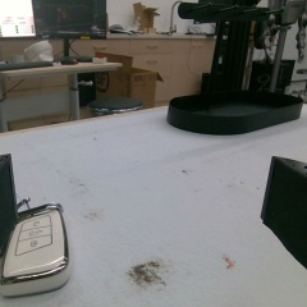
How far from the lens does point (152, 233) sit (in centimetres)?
21.5

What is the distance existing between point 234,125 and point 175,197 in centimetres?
22.3

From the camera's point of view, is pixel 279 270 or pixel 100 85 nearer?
pixel 279 270

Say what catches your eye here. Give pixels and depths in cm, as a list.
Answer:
- key fob (35,251): 16.5 cm

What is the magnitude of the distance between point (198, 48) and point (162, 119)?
10.402 ft

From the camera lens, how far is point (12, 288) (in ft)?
0.479

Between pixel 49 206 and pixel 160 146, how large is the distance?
0.211 meters

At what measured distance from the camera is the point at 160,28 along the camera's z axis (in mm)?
3242

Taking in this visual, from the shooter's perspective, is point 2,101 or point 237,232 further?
point 2,101

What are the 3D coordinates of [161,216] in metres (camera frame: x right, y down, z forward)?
(0.006, 0.053, 0.237)

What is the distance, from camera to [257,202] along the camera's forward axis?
0.268 metres

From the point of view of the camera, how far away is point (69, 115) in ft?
7.104

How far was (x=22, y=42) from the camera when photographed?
2.081 metres

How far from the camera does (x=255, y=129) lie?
476mm

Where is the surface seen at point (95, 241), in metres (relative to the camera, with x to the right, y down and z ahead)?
(-0.043, 0.065, 0.200)

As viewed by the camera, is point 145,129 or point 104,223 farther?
point 145,129

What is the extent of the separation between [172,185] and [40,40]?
1.864 meters

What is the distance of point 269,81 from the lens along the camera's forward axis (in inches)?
145.03
